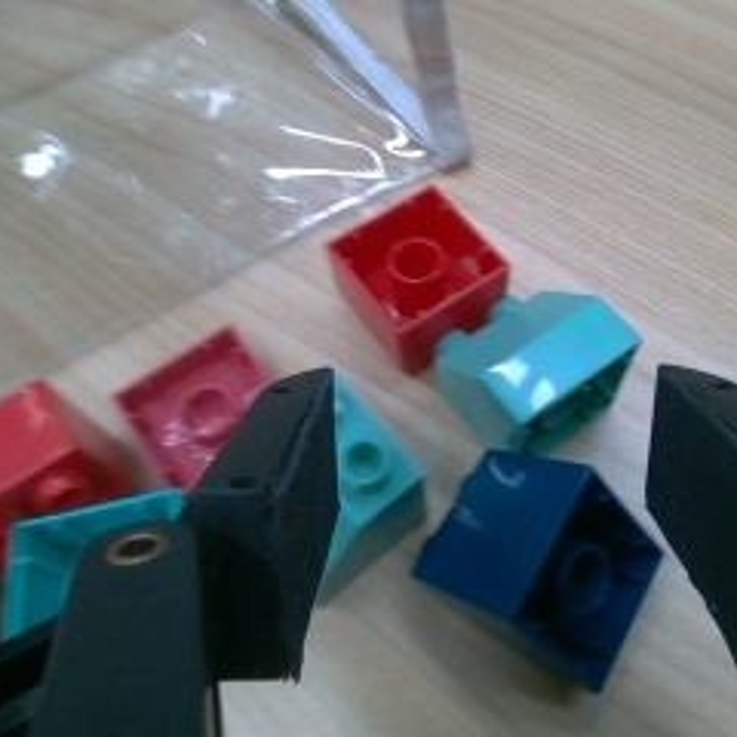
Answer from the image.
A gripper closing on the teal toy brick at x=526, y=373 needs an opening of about 0.040 m.
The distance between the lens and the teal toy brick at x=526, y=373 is 0.134 m.
